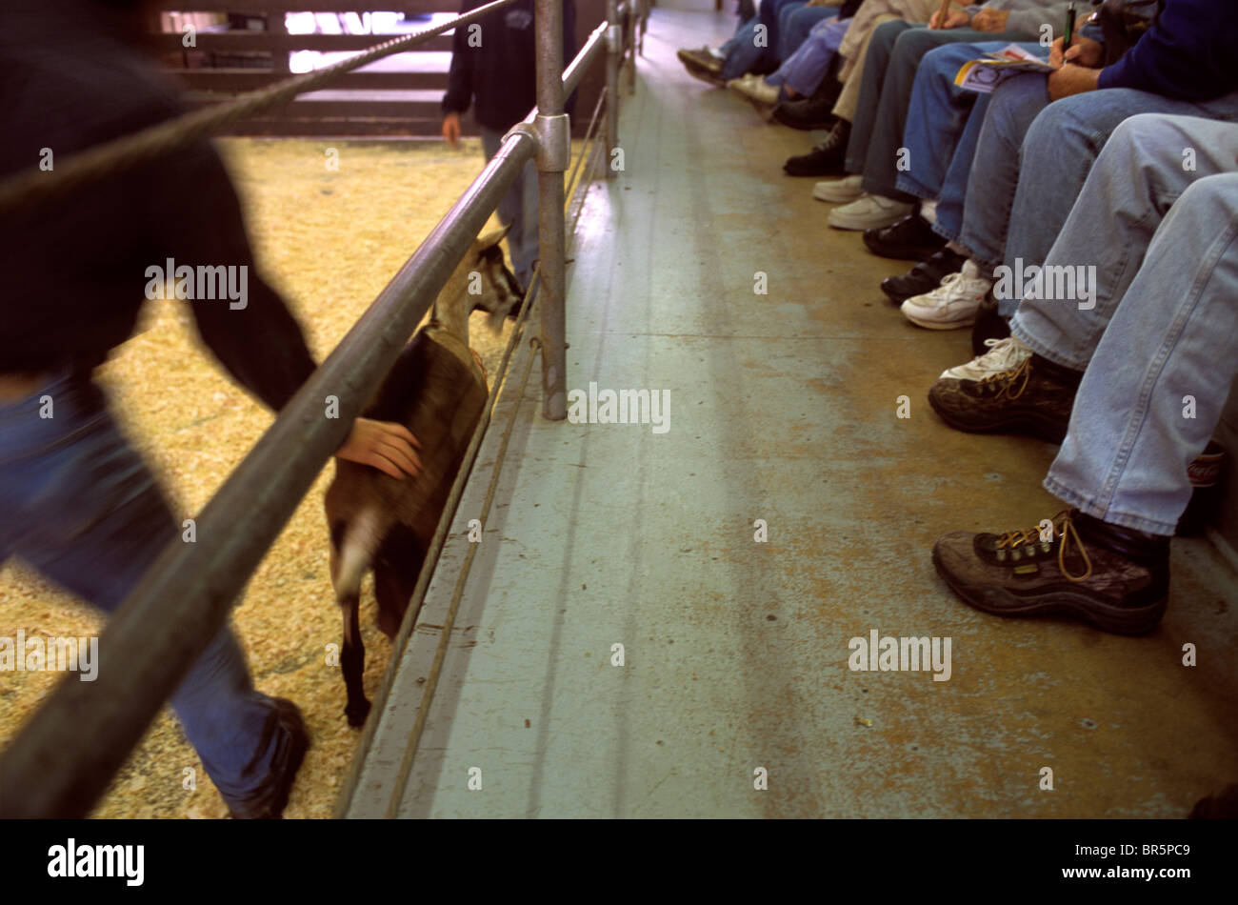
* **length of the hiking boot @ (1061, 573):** 0.32 m
